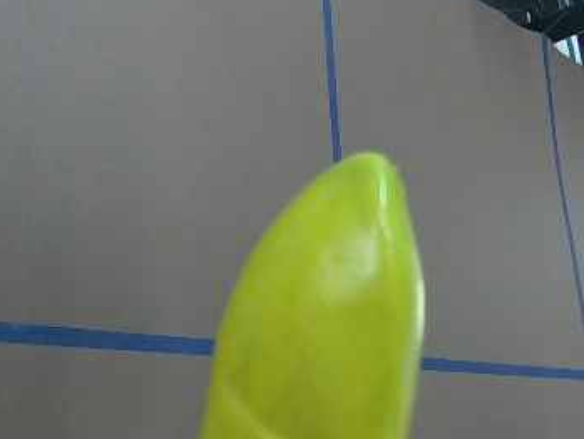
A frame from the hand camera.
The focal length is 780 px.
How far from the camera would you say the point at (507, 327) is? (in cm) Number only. 75.1
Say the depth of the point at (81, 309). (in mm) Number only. 416
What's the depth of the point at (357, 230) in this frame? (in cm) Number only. 13.8
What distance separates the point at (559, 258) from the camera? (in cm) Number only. 86.4
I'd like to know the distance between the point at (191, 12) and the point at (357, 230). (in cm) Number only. 42.4
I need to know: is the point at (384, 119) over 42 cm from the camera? Yes.
